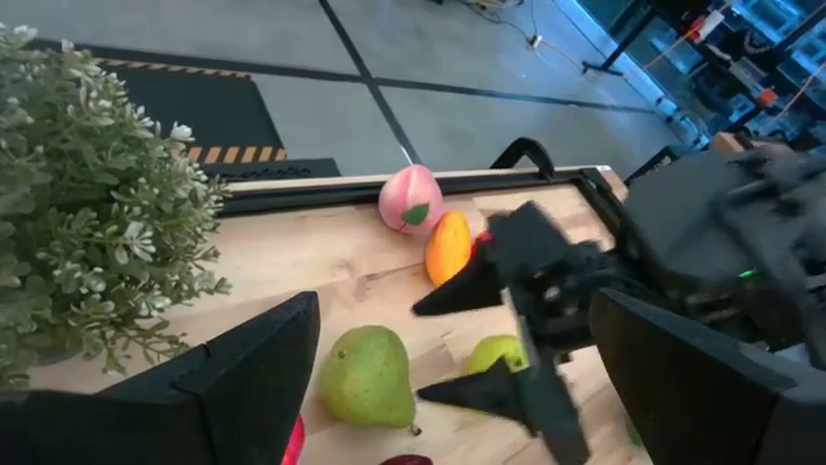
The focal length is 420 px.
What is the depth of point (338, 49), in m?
2.420
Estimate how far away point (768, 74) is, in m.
3.530
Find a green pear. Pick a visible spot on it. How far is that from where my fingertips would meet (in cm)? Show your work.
Where the fingertips would meet: at (456, 310), depth ≈ 11.0 cm
Green pear: at (365, 370), depth ≈ 33.0 cm
Ahead = object depth - fingertip depth = 33.0 - 11.0 = 22.0 cm
Right of the fingertips ≈ -5.1 cm
Down from the fingertips ≈ 8.6 cm
Total distance = √(ahead² + right² + down²) = √(22.0² + (-5.1)² + 8.6²) = 24.2 cm
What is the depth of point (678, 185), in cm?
20.2
